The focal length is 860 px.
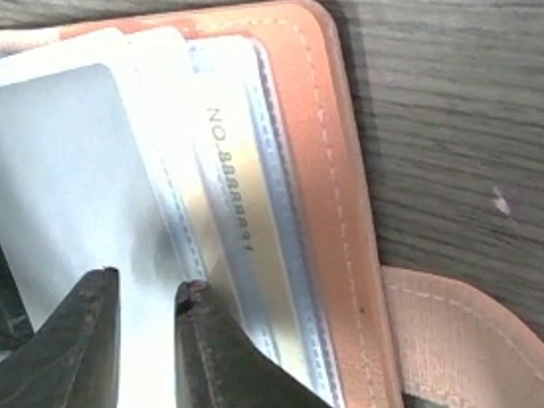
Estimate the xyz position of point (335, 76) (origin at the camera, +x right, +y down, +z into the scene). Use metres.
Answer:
(0.008, -0.017, 0.119)

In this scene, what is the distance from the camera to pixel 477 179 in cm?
11.4

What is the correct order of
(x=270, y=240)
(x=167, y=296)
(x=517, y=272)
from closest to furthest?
(x=517, y=272) < (x=270, y=240) < (x=167, y=296)

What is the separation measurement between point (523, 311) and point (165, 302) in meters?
0.067

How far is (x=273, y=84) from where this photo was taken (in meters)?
0.125

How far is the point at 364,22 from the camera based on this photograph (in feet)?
0.379

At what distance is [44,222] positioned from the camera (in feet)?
0.556

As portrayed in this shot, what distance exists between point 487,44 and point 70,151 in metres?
0.081

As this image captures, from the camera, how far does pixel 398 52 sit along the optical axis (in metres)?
0.114

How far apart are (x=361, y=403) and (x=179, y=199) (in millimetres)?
45

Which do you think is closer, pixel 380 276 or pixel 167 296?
pixel 380 276

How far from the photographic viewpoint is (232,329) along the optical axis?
11.5 centimetres

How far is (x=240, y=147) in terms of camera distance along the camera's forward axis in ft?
0.437

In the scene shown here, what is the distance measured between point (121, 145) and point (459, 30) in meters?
0.065

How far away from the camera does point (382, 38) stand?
0.377 ft

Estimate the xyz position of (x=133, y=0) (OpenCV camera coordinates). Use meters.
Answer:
(-0.024, -0.034, 0.143)

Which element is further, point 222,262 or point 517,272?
point 222,262

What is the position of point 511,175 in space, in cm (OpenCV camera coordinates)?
(2.9, -0.4, 11.1)

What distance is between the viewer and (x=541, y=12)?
0.100m

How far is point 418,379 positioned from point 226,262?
3.6cm

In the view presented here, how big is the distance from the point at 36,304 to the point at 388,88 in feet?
0.328

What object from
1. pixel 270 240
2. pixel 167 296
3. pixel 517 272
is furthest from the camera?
pixel 167 296

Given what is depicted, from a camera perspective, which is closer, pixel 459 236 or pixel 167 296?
pixel 459 236
